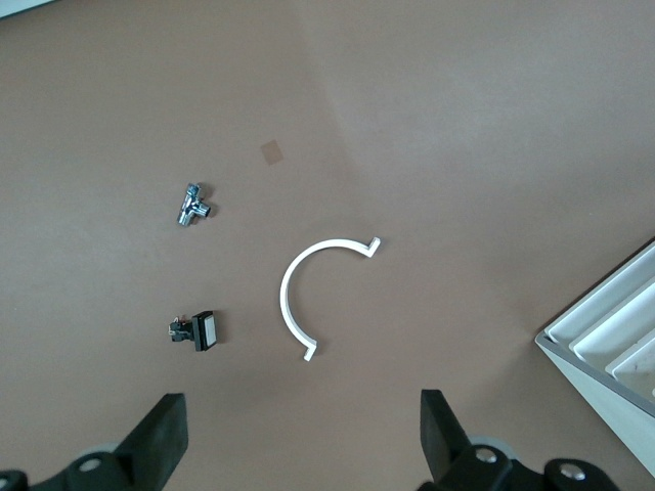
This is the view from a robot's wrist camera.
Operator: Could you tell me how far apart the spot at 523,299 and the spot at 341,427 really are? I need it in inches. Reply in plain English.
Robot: Straight-line distance, the spot at 523,299 to the spot at 341,427: 12.8 inches.
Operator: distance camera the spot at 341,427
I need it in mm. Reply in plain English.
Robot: The spot at 341,427 is at a depth of 587 millimetres.
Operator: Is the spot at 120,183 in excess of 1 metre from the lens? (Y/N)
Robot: N.
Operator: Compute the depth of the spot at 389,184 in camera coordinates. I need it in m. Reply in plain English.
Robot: Along the camera's viewing axis, the spot at 389,184 is 0.556 metres out.
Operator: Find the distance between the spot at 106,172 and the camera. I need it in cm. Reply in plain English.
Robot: The spot at 106,172 is at a depth of 56.1 centimetres.
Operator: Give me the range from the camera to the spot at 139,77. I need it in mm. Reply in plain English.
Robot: From where the picture was taken, the spot at 139,77 is about 549 millimetres away.
